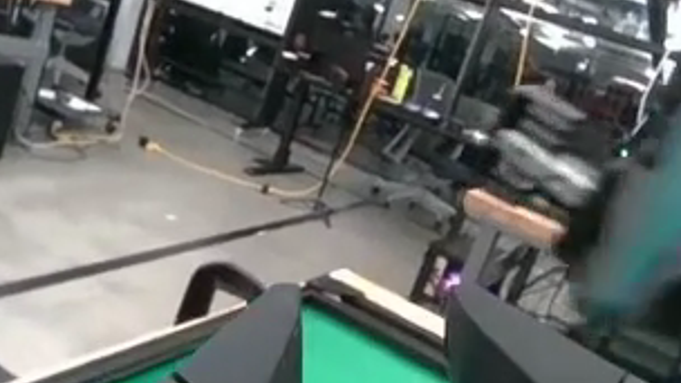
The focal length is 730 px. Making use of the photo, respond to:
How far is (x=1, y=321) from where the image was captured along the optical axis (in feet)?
6.791

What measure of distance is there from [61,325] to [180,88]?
3502mm

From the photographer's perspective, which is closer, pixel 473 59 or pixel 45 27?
pixel 45 27

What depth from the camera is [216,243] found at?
326.3 cm

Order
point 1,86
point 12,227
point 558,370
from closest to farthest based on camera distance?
point 558,370 < point 12,227 < point 1,86

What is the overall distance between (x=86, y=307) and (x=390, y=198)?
2.809 m

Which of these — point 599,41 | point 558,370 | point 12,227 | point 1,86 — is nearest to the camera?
point 558,370

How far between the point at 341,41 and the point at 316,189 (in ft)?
3.408

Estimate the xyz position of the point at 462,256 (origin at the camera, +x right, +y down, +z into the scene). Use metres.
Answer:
(0.445, 0.239, 2.704)

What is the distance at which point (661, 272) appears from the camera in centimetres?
30.3

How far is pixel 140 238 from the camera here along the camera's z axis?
2.995 meters

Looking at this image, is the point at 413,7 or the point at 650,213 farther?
the point at 413,7

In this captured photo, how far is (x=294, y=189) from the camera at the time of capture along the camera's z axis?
14.699 feet

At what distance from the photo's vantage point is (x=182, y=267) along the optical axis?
9.443 ft

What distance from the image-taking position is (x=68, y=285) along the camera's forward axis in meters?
2.416

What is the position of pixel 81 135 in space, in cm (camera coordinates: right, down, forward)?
(-146.6, -31.7, 403.4)

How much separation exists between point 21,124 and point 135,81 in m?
1.899

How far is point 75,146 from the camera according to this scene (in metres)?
3.835

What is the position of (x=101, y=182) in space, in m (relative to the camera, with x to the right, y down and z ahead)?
(-1.168, -0.044, 3.492)

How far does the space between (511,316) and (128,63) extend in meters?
5.495

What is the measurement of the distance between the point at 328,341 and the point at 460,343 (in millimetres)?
731

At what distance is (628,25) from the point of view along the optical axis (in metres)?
4.278
